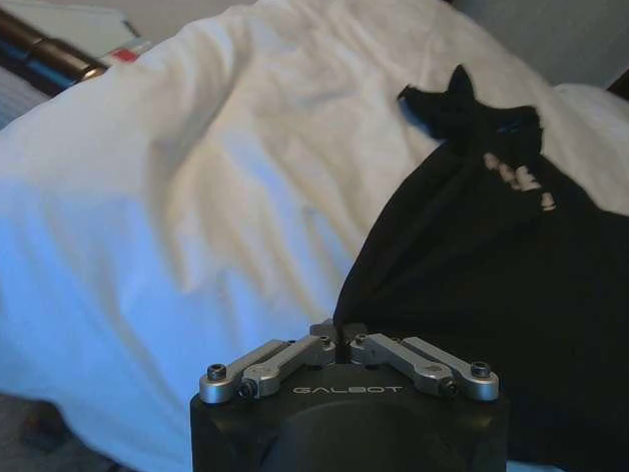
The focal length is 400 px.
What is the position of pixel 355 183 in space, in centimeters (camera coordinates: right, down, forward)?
(4.0, -5.2, 39.4)

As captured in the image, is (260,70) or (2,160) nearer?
(2,160)

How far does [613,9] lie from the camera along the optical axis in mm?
3012

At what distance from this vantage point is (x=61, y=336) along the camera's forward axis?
0.238m

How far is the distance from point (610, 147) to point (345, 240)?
1210 mm

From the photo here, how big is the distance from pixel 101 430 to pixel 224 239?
15.7 centimetres

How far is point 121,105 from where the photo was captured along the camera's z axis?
305 millimetres

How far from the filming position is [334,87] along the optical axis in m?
0.505

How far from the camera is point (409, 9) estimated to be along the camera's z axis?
1.040 m

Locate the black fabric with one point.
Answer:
(493, 255)

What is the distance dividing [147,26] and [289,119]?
0.478m

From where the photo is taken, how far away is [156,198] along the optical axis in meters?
0.279

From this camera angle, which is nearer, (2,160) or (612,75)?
(2,160)

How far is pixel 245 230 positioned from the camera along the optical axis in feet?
0.994

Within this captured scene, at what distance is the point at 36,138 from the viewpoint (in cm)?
26.1

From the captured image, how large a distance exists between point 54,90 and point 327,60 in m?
0.333

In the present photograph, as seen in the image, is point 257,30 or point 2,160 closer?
point 2,160

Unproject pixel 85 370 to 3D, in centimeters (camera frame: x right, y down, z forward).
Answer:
(-14.4, 8.4, 24.6)
